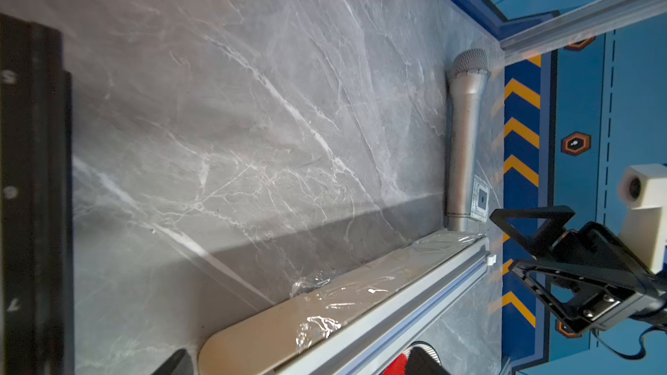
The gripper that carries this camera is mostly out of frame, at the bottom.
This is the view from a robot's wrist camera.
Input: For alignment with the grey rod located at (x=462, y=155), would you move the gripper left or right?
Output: Right.
